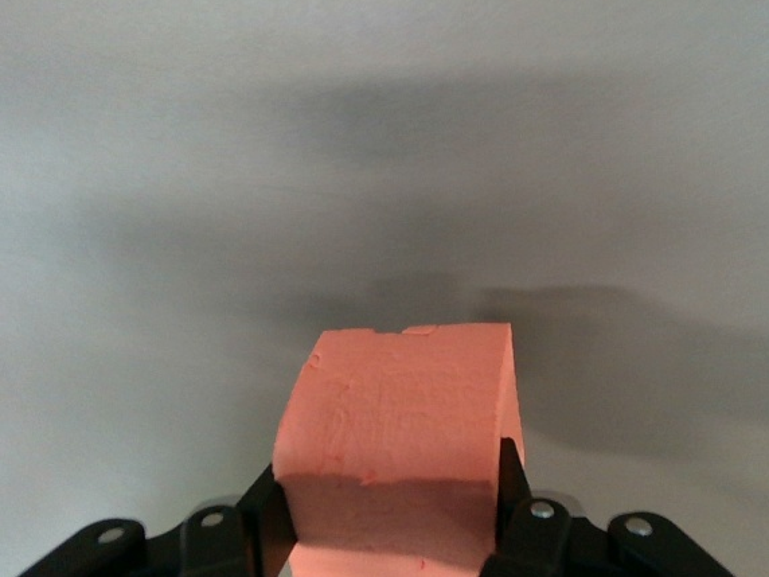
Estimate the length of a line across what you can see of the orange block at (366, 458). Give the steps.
Actual size ≈ 5.7 cm
Edges: (273, 458), (498, 458)
Apparent size = 498 - 273 = 225 px
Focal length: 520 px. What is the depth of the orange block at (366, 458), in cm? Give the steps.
Depth = focal length * actual size / apparent size = 520 * 5.7 / 225 = 13.2 cm
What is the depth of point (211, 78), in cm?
24.1
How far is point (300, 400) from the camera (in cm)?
14.4
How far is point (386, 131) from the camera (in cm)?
21.7
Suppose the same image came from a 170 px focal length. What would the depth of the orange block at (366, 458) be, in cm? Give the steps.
Depth = focal length * actual size / apparent size = 170 * 5.7 / 225 = 4.3 cm
